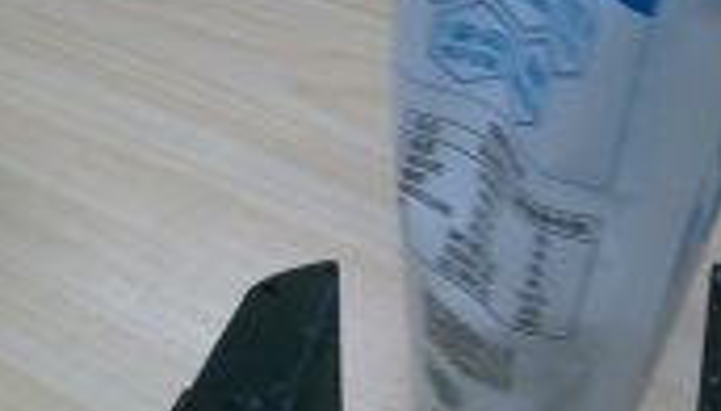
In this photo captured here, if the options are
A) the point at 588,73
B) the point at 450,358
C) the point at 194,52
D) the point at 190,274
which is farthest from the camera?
the point at 194,52

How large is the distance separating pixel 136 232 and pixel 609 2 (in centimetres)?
20.5

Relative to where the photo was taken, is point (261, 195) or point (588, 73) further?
point (261, 195)

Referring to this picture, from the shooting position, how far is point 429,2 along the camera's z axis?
0.134m

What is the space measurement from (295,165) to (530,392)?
16.0 cm

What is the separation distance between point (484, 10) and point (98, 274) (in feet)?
0.587

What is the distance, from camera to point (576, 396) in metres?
0.152

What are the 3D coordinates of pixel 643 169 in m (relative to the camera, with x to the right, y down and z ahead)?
(0.037, -0.005, 0.117)

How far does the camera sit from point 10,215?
0.294m

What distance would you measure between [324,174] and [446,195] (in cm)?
15.0

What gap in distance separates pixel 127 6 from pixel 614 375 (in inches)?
10.85

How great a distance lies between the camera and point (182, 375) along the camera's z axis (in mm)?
250

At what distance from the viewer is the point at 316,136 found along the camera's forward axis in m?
0.310

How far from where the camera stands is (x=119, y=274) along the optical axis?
276mm

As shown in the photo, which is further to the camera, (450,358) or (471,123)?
(450,358)

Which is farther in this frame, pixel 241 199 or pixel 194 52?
pixel 194 52

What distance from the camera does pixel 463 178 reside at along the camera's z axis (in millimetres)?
147

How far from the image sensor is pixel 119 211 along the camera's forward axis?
0.292 m

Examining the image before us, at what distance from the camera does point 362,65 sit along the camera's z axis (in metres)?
0.333

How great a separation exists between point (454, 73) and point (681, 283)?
0.046m

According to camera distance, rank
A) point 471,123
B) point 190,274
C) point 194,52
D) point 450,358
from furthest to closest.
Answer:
point 194,52 > point 190,274 > point 450,358 > point 471,123

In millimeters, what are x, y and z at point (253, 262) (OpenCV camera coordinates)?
(-31, 17, 276)

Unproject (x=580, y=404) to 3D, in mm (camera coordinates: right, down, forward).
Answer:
(38, 35, 154)
